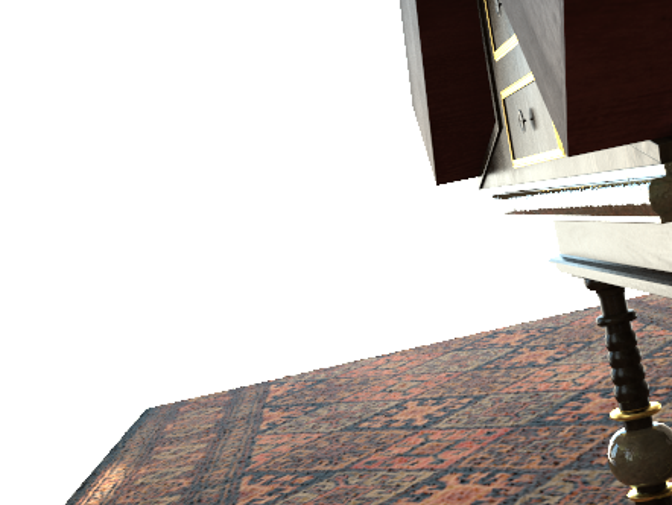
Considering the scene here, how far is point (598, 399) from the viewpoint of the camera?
6.62m

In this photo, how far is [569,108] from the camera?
4.40 feet

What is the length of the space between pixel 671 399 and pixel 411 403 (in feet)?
6.65

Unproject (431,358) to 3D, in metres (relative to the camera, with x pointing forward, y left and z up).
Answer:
(9.70, -0.69, -0.76)

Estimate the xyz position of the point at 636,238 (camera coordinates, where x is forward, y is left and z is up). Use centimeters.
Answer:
(210, -47, 2)

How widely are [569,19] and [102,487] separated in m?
6.50

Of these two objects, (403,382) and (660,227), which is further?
(403,382)

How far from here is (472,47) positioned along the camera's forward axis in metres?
2.64

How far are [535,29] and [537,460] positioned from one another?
14.2ft

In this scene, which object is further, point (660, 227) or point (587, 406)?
point (587, 406)

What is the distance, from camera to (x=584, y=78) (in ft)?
4.32

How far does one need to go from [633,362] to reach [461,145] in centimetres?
58

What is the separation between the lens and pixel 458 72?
2676 mm

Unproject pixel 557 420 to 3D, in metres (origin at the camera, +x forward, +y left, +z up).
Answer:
(6.33, -1.05, -0.80)

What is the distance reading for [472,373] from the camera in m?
8.48

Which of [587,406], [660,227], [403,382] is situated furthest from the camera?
[403,382]

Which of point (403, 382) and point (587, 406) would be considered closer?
point (587, 406)

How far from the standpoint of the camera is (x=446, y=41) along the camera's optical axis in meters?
2.61

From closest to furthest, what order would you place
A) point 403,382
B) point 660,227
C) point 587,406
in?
point 660,227 → point 587,406 → point 403,382

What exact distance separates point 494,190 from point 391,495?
10.1 ft

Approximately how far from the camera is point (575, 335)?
9.17 metres

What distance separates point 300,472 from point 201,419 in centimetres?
282

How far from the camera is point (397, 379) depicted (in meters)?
9.01
